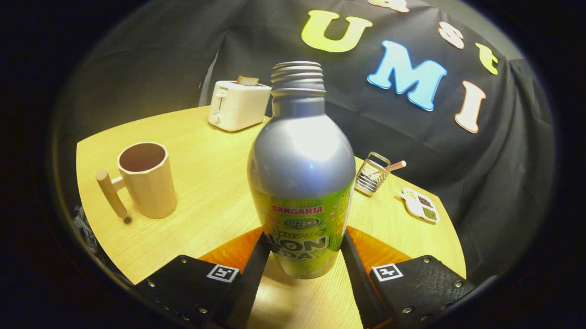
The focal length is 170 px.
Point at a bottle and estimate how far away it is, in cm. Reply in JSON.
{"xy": [302, 157], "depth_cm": 7.6}
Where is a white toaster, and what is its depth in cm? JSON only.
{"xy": [239, 101], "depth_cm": 48.3}
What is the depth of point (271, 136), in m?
0.081
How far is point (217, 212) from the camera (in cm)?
25.5
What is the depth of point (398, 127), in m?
0.670
